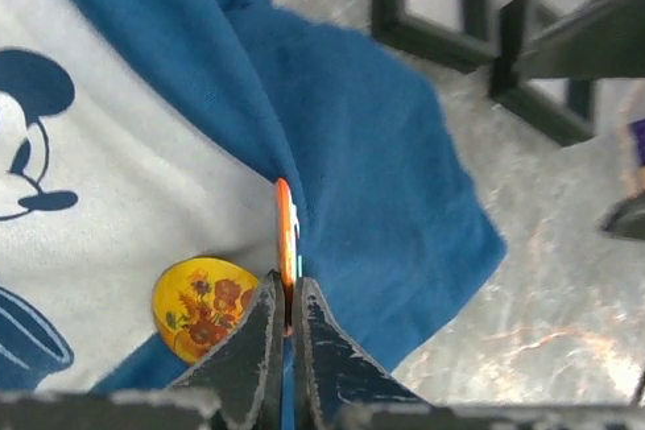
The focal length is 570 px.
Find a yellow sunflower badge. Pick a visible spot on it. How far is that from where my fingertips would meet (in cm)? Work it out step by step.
Where the fingertips would meet: at (290, 292), depth: about 14.9 cm
Yellow sunflower badge: at (205, 302), depth: about 18.7 cm
Ahead = object depth - fingertip depth = 18.7 - 14.9 = 3.8 cm
Right of the fingertips: about -2.9 cm
Down from the fingertips: about 0.8 cm
Distance = sqrt(ahead^2 + right^2 + down^2) = sqrt(3.8^2 + (-2.9)^2 + 0.8^2) = 4.8 cm
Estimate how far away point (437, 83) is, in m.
0.310
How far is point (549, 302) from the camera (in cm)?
32.5
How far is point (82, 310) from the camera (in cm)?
18.5
